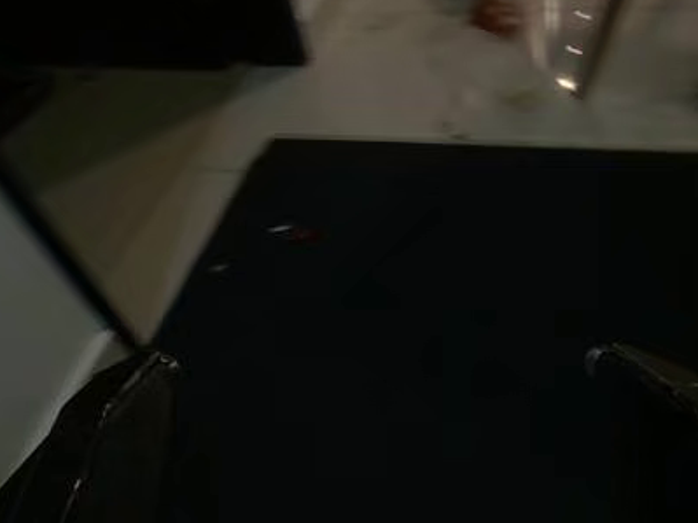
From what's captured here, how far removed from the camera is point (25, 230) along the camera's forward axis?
0.90m

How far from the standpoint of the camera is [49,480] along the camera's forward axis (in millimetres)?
74

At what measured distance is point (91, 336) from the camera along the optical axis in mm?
1023

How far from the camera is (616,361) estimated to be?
10.1 centimetres

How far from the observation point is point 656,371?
9.3cm

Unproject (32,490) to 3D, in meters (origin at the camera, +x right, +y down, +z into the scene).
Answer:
(-0.033, 0.024, 0.073)

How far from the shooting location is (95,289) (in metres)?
1.01

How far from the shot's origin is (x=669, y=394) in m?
0.09

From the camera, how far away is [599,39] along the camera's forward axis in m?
1.20

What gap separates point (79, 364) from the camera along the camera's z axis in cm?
99.9

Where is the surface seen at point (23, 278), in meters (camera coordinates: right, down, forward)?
(-0.417, 0.023, 0.907)
